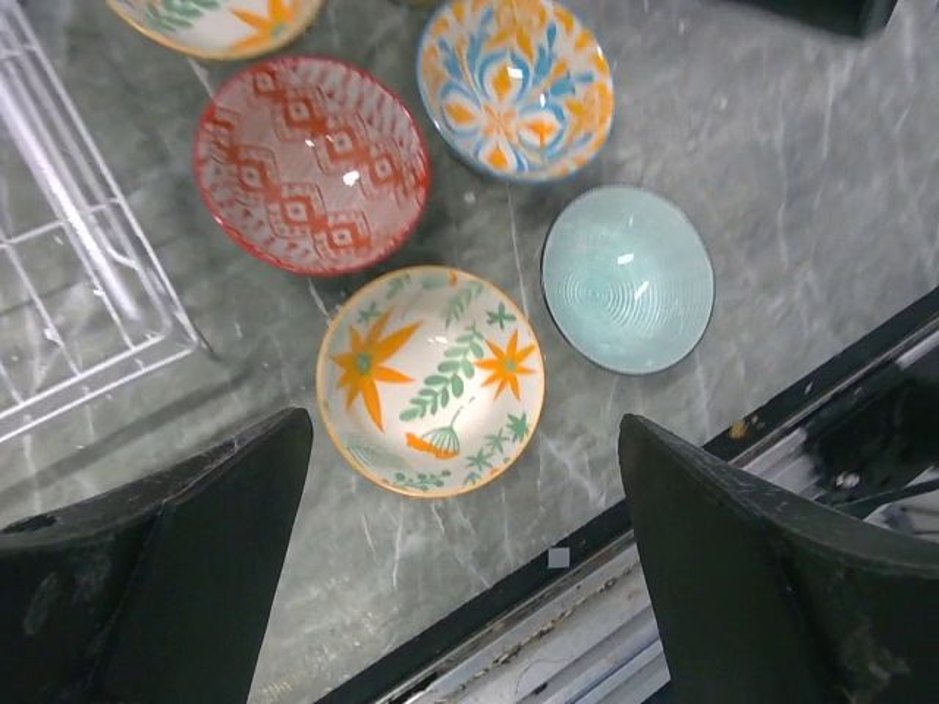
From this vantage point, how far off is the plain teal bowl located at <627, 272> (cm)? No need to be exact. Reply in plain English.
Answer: The plain teal bowl located at <627, 272> is at a depth of 38 centimetres.
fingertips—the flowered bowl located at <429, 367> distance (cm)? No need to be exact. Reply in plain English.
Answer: Distance from the fingertips to the flowered bowl located at <429, 367>: 20 centimetres.
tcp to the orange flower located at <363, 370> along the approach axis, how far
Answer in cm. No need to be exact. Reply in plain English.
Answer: The fingertips would draw level with the orange flower located at <363, 370> after a forward move of 12 centimetres.
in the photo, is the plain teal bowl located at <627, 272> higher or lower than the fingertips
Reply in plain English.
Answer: In the photo, the plain teal bowl located at <627, 272> appears higher than the fingertips.
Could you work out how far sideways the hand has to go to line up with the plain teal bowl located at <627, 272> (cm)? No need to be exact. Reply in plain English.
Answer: The left-right offset of the plain teal bowl located at <627, 272> with respect to the end effector is 10 centimetres right.
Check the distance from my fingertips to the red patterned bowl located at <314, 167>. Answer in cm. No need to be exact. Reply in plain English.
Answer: The straight-line distance between the gripper tips and the red patterned bowl located at <314, 167> is 25 centimetres.
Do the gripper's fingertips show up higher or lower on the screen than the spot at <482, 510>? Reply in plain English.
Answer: In the 2D image, the gripper's fingertips appear higher than the spot at <482, 510>.
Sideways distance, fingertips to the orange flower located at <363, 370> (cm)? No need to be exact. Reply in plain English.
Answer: The horizontal offset in the image from the tool tip to the orange flower located at <363, 370> is 6 centimetres left.
